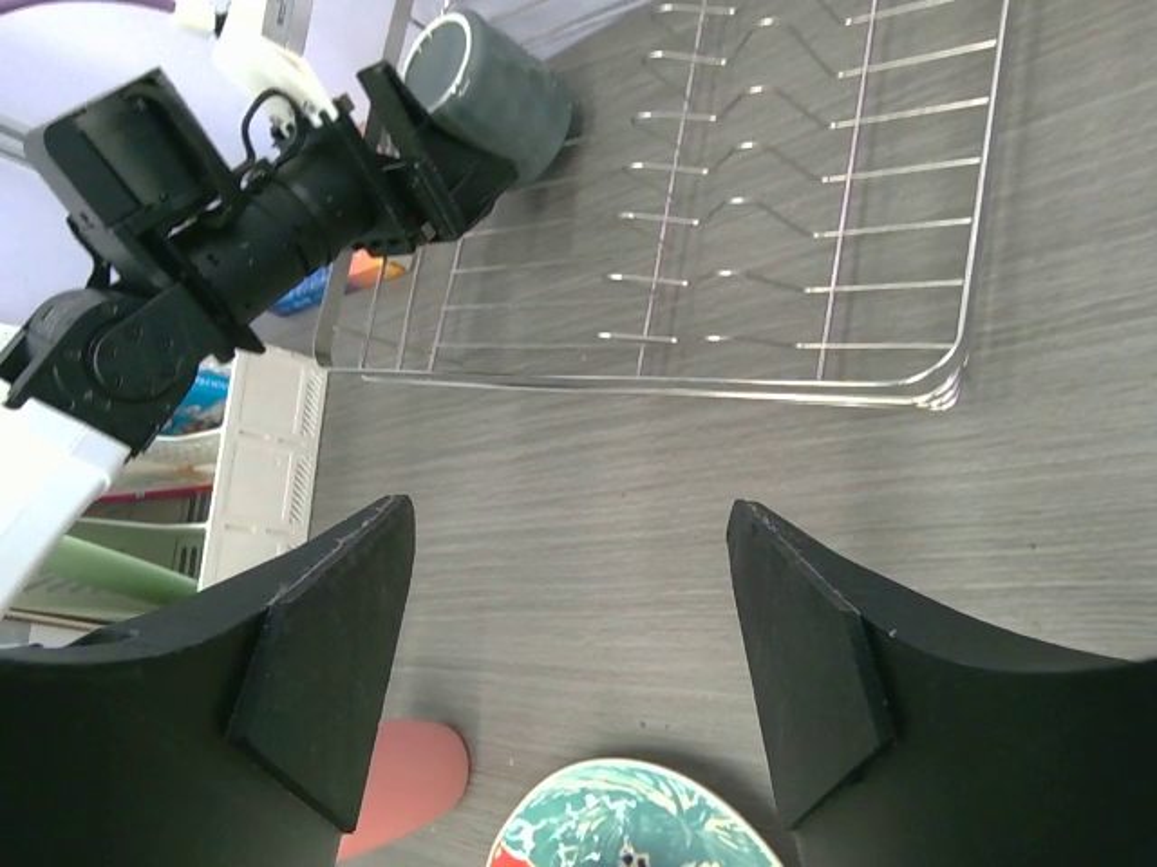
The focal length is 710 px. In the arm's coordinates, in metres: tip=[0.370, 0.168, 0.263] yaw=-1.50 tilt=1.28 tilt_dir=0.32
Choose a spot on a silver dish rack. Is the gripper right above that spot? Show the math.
Silver dish rack: pixel (752, 224)
Where the gripper would land: (898, 600)
Error right in the picture: about -0.051 m
Error up in the picture: about 0.219 m
Picture right, in the arm's axes = (cos(yaw), sin(yaw)) = (cos(-1.50), sin(-1.50)) = (0.071, -0.997)
Picture up, in the arm's axes = (-sin(yaw), cos(yaw)) = (0.997, 0.071)
Move = error right * picture right + error up * picture up = -0.051 * (0.071, -0.997) + 0.219 * (0.997, 0.071) = (0.215, 0.066) m
Target = tip + move = (0.370, 0.168) + (0.215, 0.066) = (0.585, 0.234) m
Length of the move = sqrt(0.215^2 + 0.066^2) = 0.225 m
Lined up (within 0.02 m)? 0.225 >= 0.02, so no
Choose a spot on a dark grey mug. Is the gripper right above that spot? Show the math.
Dark grey mug: pixel (483, 89)
Where the gripper would land: (898, 600)
Error right in the picture: about -0.173 m
Error up in the picture: about 0.311 m
Picture right, in the arm's axes = (cos(yaw), sin(yaw)) = (cos(-1.50), sin(-1.50)) = (0.071, -0.997)
Picture up, in the arm's axes = (-sin(yaw), cos(yaw)) = (0.997, 0.071)
Move = error right * picture right + error up * picture up = -0.173 * (0.071, -0.997) + 0.311 * (0.997, 0.071) = (0.298, 0.195) m
Target = tip + move = (0.370, 0.168) + (0.298, 0.195) = (0.668, 0.363) m
Length of the move = sqrt(0.298^2 + 0.195^2) = 0.356 m
Lined up (within 0.02 m)? 0.356 >= 0.02, so no
